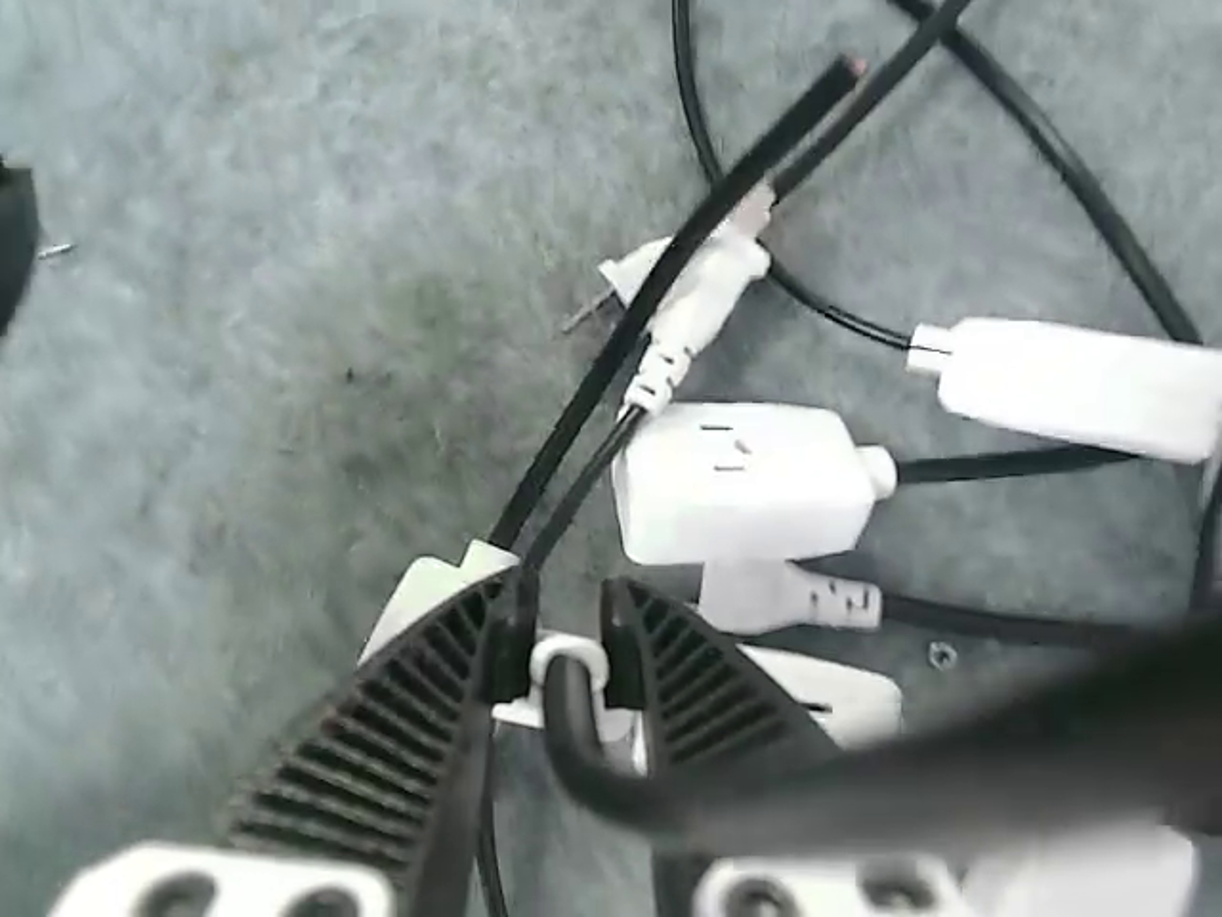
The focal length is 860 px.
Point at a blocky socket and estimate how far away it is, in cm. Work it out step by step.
Pixel: (743, 484)
Edge pixels: (750, 404), (757, 559)
Apparent size = √((757 - 750)² + (559 - 404)²) = 155 px
Real size ≈ 3.3 cm
Depth = focal length · real size / apparent size = 860 · 3.3 / 155 = 18.3 cm
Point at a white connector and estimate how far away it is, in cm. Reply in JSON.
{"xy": [569, 646], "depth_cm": 11.7}
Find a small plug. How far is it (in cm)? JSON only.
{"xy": [686, 297], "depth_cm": 18.6}
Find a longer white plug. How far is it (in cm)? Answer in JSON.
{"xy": [1072, 383], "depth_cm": 17.1}
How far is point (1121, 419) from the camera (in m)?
0.168
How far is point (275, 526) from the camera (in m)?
0.208
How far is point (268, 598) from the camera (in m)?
0.203
